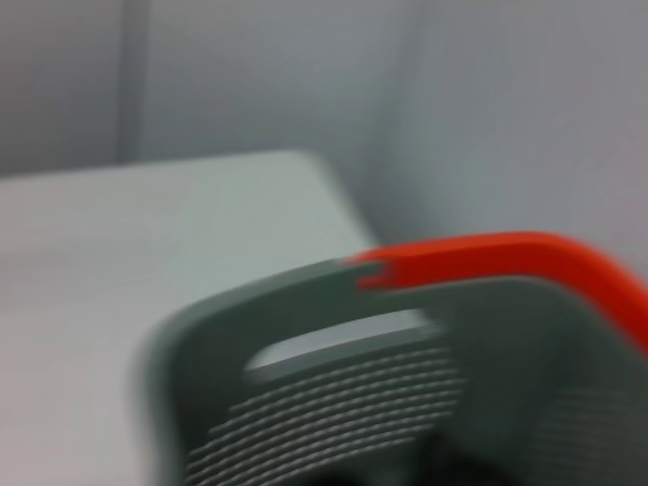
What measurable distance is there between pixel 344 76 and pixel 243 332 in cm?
48.4

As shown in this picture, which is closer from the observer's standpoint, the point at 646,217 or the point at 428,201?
the point at 646,217

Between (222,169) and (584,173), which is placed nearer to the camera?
(584,173)

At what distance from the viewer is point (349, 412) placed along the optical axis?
44.3 centimetres

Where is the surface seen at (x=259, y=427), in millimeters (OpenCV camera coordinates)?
(-34, 98, 407)

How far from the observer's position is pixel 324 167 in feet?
2.672

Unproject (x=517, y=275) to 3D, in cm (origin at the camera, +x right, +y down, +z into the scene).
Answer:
(10.5, 1.8, 41.5)

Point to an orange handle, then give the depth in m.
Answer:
(540, 268), 0.412 m

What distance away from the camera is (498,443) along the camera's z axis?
1.578 ft

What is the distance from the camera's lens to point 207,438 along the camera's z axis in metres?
0.387

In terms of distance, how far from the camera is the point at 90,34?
71.2 cm

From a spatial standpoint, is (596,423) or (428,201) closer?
(596,423)

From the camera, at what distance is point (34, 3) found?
0.677m

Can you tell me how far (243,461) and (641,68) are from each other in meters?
0.320

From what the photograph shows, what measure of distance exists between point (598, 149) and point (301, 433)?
0.841 ft

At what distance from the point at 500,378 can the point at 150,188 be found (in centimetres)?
37.5

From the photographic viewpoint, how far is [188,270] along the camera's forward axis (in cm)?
62.2

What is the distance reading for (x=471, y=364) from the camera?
0.453 meters
